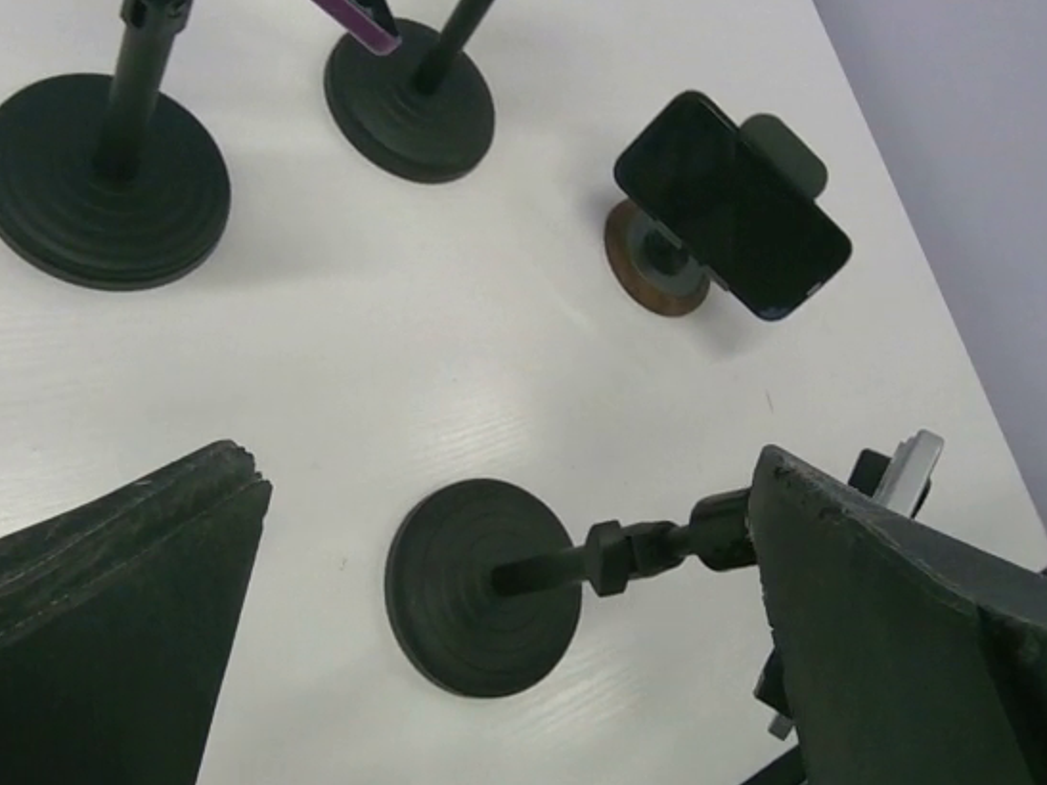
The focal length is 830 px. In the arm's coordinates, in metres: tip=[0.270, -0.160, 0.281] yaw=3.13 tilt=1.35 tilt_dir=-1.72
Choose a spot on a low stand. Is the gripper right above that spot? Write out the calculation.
Low stand: at (412, 102)
Where the gripper would land: (198, 617)
Offset right in the image ~ 0.071 m
Offset up in the image ~ 0.303 m
Image right, in the arm's axes = (cos(yaw), sin(yaw)) = (cos(3.13), sin(3.13)) = (-1.000, 0.012)
Image up, in the arm's axes = (-sin(yaw), cos(yaw)) = (-0.012, -1.000)
Move = offset right * image right + offset up * image up = 0.071 * (-1.000, 0.012) + 0.303 * (-0.012, -1.000) = (-0.075, -0.302) m
Goal = tip + move = (0.270, -0.160) + (-0.075, -0.302) = (0.195, -0.462) m
Length of the move = sqrt((-0.075)**2 + (-0.302)**2) = 0.311 m
Lined up (within 0.02 m)? 0.311 >= 0.02, so no
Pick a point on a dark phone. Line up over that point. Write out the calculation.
Dark phone: at (705, 182)
Where the gripper would land: (198, 617)
Offset right in the image ~ 0.239 m
Offset up in the image ~ 0.265 m
Image right, in the arm's axes = (cos(yaw), sin(yaw)) = (cos(3.13), sin(3.13)) = (-1.000, 0.012)
Image up, in the arm's axes = (-sin(yaw), cos(yaw)) = (-0.012, -1.000)
Move = offset right * image right + offset up * image up = 0.239 * (-1.000, 0.012) + 0.265 * (-0.012, -1.000) = (-0.242, -0.262) m
Goal = tip + move = (0.270, -0.160) + (-0.242, -0.262) = (0.028, -0.422) m
Length of the move = sqrt((-0.242)**2 + (-0.262)**2) = 0.357 m
Lined up already (within 0.02 m)? 0.357 >= 0.02, so no
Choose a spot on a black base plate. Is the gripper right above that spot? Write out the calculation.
Black base plate: at (113, 236)
Where the gripper would land: (198, 617)
Offset right in the image ~ -0.068 m
Offset up in the image ~ 0.165 m
Image right, in the arm's axes = (cos(yaw), sin(yaw)) = (cos(3.13), sin(3.13)) = (-1.000, 0.012)
Image up, in the arm's axes = (-sin(yaw), cos(yaw)) = (-0.012, -1.000)
Move = offset right * image right + offset up * image up = -0.068 * (-1.000, 0.012) + 0.165 * (-0.012, -1.000) = (0.066, -0.166) m
Goal = tip + move = (0.270, -0.160) + (0.066, -0.166) = (0.336, -0.326) m
Length of the move = sqrt(0.066**2 + (-0.166)**2) = 0.179 m
Lined up (within 0.02 m)? 0.179 >= 0.02, so no
